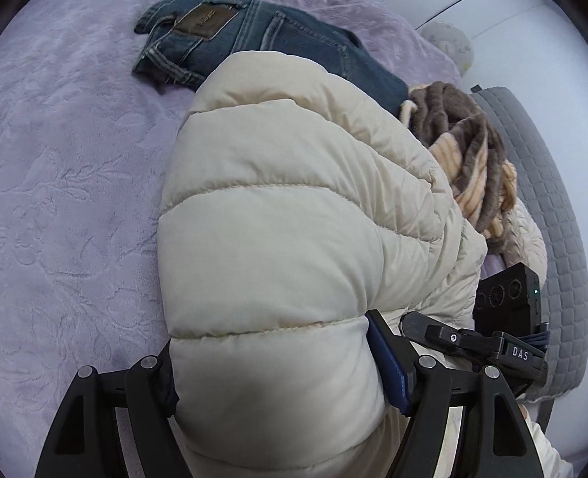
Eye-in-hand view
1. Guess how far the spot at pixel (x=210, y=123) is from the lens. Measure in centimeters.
10.1 cm
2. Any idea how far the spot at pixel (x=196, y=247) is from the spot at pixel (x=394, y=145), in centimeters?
13.6 cm
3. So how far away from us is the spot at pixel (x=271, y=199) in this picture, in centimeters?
8.9 cm
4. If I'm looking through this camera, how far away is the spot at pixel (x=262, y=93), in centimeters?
11.0 cm
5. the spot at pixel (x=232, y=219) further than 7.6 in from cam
no
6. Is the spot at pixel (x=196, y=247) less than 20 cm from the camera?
yes
